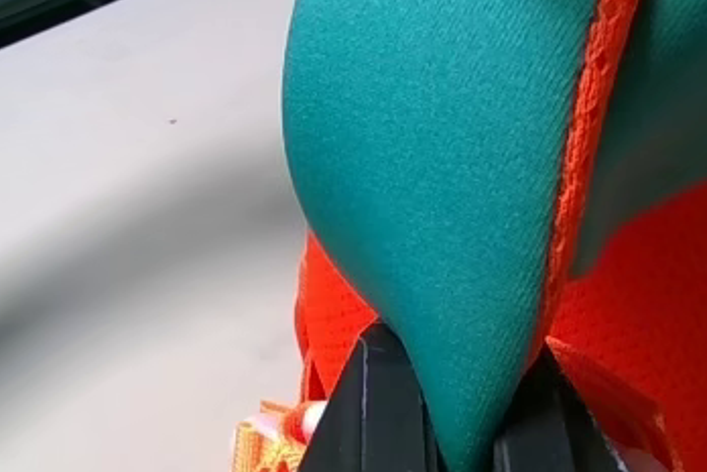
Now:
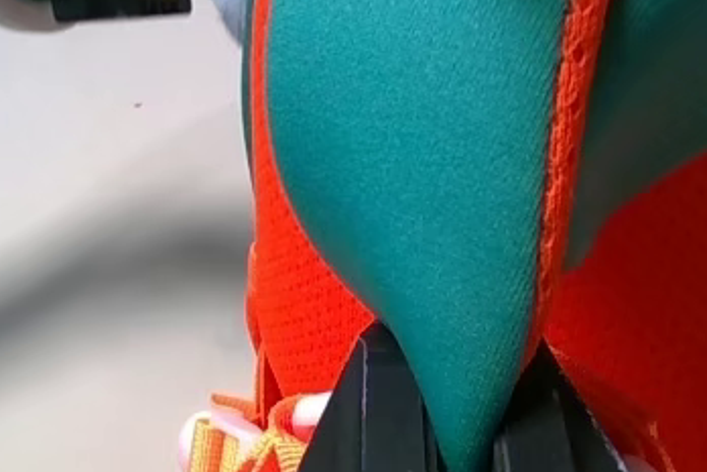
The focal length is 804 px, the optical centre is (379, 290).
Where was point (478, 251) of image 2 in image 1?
moved
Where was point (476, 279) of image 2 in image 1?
moved
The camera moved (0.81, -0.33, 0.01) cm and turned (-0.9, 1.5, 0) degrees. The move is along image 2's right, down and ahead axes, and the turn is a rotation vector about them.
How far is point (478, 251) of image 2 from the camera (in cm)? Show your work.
Same point in image 1: it moved, so can't triangulate
Depth by eye ≈ 8.8 cm
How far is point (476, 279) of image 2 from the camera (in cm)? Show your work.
Same point in image 1: it moved, so can't triangulate
Depth by eye ≈ 8.8 cm
